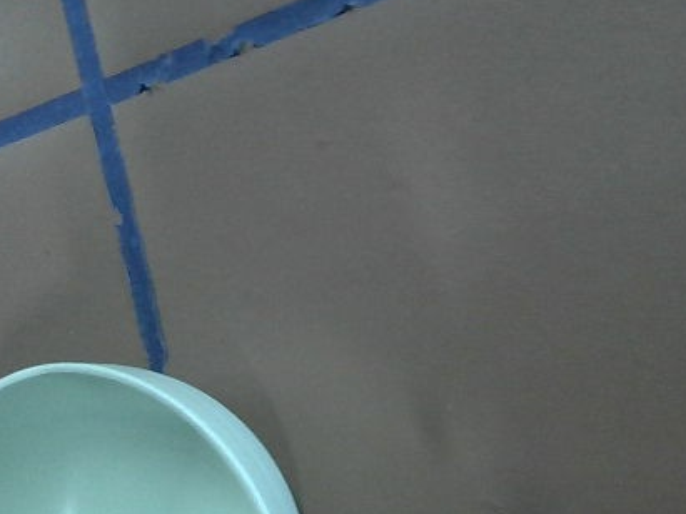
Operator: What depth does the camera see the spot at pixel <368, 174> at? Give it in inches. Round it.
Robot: The depth is 10 inches.
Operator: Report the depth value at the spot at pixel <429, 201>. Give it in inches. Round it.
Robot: Roughly 9 inches.
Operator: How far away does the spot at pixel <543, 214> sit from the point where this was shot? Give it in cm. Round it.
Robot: It's about 23 centimeters away.
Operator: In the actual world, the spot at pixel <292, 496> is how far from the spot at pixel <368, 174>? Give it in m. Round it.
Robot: ~0.11 meters
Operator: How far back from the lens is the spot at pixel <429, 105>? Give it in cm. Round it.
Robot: Maybe 24 centimeters.
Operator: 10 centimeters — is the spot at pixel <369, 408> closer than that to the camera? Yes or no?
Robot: no
